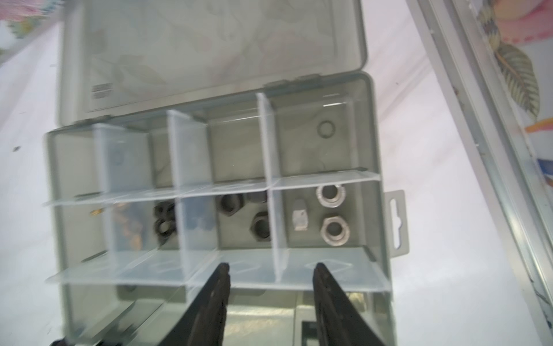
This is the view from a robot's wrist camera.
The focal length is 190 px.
Query: Give the lateral move that would center the gripper on the small silver nut at (335, 229).
A: right 2.3 in
B: left 2.3 in
Result: A
Query: Tell me the distance from the viewpoint to the small silver nut at (335, 229).
A: 7.1 in
B: 3.5 in
Result: A
